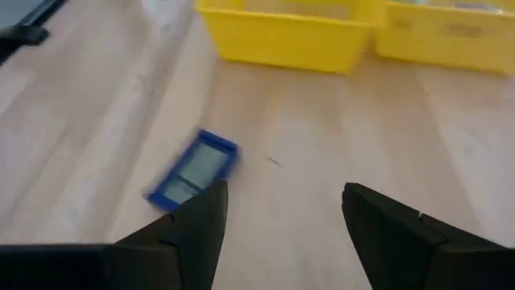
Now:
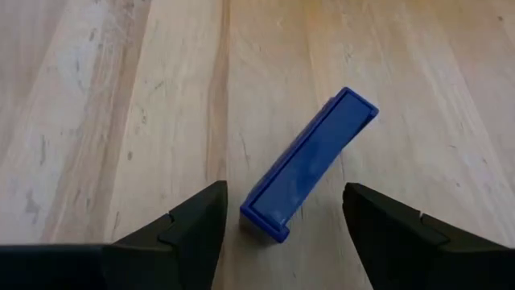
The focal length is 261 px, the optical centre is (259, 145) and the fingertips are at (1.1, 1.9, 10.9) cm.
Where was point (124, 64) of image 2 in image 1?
[142, 130]
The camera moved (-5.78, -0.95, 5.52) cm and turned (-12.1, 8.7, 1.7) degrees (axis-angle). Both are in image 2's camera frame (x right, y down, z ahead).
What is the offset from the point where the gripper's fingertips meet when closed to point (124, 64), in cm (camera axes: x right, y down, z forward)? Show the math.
Same point in image 1: (142, 130)
Lens distortion: small
With the camera's turn undone = (142, 130) rotated by (12.1, -8.7, -1.7) degrees = (84, 74)
Parallax in x = 84 - 124 = -40 px
Pixels from centre = 84 - 259 = -175 px
Depth = (focal length * move right - pixels from centre * move ahead) / parallax = (261 * (-5.78) - (-175) * 5.52) / (-40) = (-1508.58 - (-966)) / (-40) = -542.58 / (-40) = 13.6 cm
Right of the camera = (x - centre x) * depth / focal length = (124 - 259) * 13.6 / 261 = -7.0 cm
Down from the camera = (y - centre y) * depth / focal length = (64 - 145) * 13.6 / 261 = -4.2 cm
From the fingertips = (right, down, depth) - fingertips = (-7.0, -4.2, 13.6) - (1.1, 1.9, 10.9) = (-8.1, -6.1, 2.7) cm
Between the fingers? no
